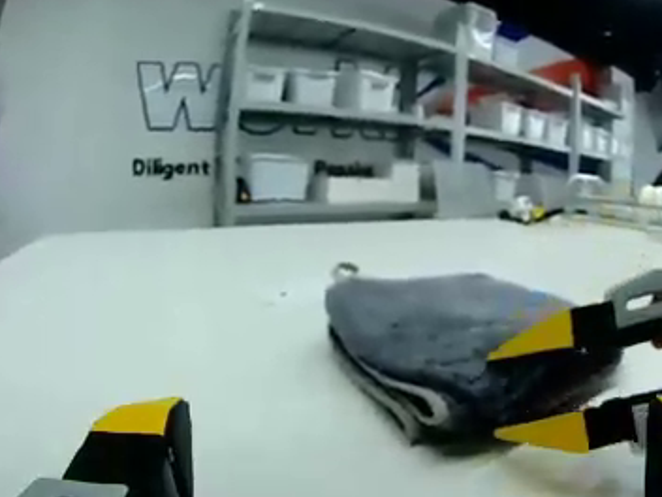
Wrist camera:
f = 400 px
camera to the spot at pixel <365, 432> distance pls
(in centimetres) About 21.2 cm.
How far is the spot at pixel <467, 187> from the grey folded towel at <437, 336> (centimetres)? The distance is about 231.7 cm.
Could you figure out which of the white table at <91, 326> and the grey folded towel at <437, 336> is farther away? The white table, by depth.
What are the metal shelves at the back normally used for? They are normally used for storing and organising things.
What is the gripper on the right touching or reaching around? A folded dark grey cloth
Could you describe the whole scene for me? A folded dark grey cloth lies on a white table, with yellow-tipped black gripper fingers at the right and another yellow and black tip at the lower left. Behind the table, metal shelves hold rows of white bins against a pale wall with dark lettering on it.
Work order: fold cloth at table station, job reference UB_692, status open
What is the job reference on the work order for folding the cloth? UB_692
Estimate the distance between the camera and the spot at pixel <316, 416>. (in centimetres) Looks like 22.8 cm.
